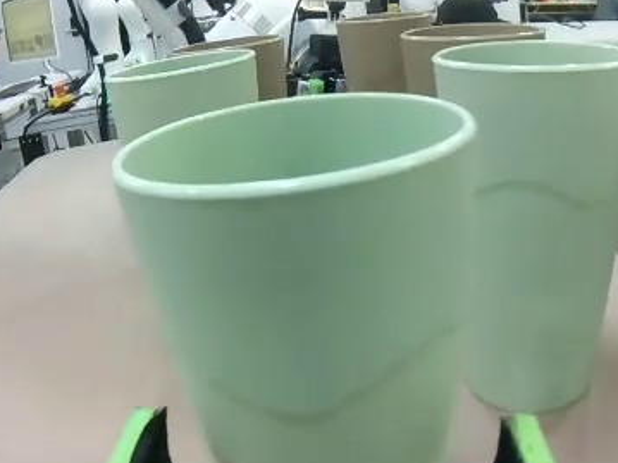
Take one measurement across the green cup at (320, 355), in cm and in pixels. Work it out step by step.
Real size ≈ 7.3 cm
Edge pixels: (170, 352), (461, 358)
Size in pixels = √((461 − 170)² + (358 − 352)²) = 291 px
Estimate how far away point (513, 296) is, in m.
0.249
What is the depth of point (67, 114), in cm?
226.9
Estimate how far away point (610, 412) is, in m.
0.259
